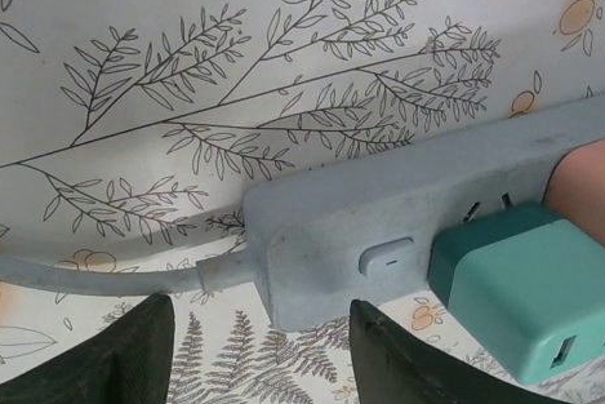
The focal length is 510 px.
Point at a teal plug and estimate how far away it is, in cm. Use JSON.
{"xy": [534, 288], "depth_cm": 13.4}
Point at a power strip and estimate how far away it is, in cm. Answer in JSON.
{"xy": [339, 232], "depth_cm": 14.2}
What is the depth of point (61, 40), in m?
0.116
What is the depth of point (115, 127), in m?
0.132
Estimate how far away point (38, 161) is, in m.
0.130
